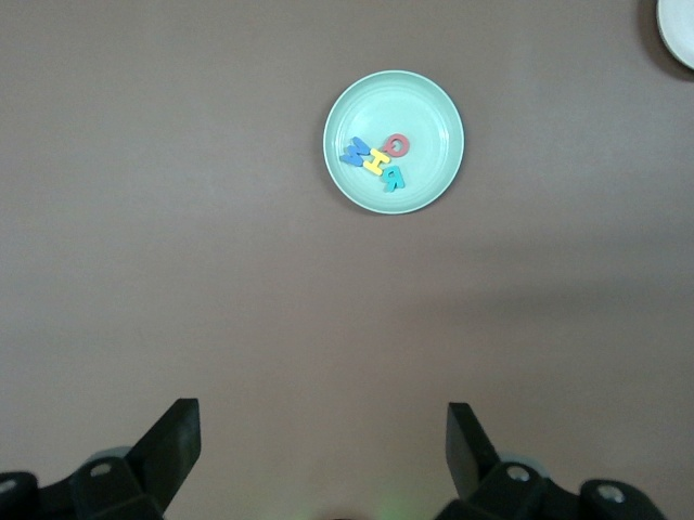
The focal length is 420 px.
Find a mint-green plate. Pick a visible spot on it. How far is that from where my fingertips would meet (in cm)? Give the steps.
Where the fingertips would meet: at (323, 423), depth ≈ 16.4 cm
Mint-green plate: at (386, 103), depth ≈ 60.5 cm
Ahead = object depth - fingertip depth = 60.5 - 16.4 = 44.1 cm
Right of the fingertips ≈ 6.3 cm
Down from the fingertips ≈ -29.5 cm
Total distance = √(ahead² + right² + down²) = √(44.1² + 6.3² + (-29.5)²) = 53.4 cm
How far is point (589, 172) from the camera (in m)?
0.623
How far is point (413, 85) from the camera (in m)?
0.592
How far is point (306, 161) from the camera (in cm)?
62.8
